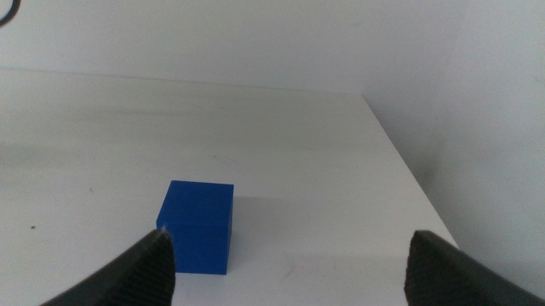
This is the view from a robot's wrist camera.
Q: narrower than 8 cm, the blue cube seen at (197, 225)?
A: yes
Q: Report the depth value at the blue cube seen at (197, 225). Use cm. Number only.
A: 26.7
